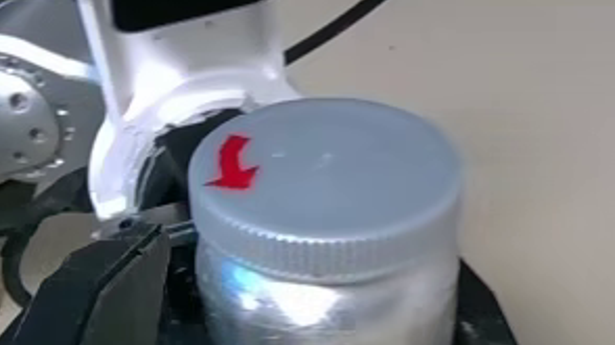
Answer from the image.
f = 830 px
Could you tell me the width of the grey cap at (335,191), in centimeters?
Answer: 4.8 centimeters
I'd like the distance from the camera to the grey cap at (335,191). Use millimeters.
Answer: 143 millimeters
